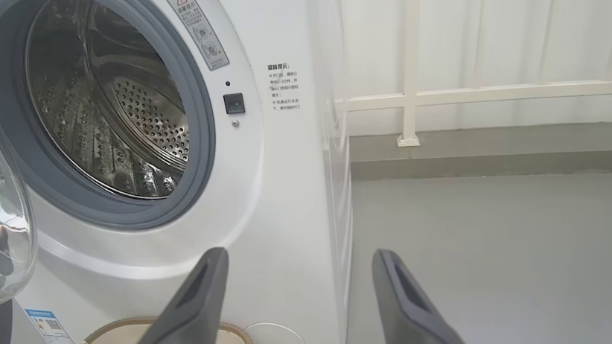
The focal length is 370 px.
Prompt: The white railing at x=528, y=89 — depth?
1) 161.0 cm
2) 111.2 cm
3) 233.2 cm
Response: 2)

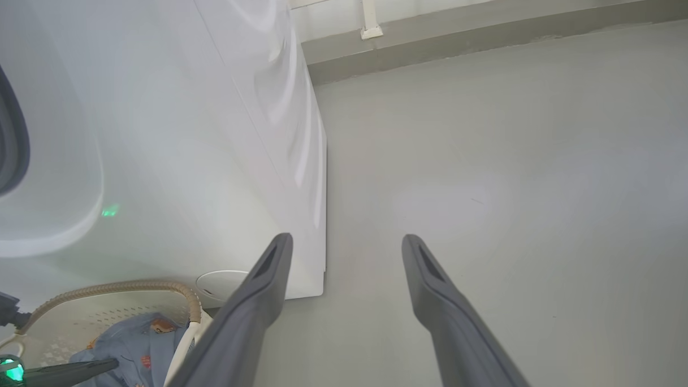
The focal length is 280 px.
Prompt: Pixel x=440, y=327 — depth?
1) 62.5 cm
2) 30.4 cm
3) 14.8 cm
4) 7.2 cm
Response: 4)

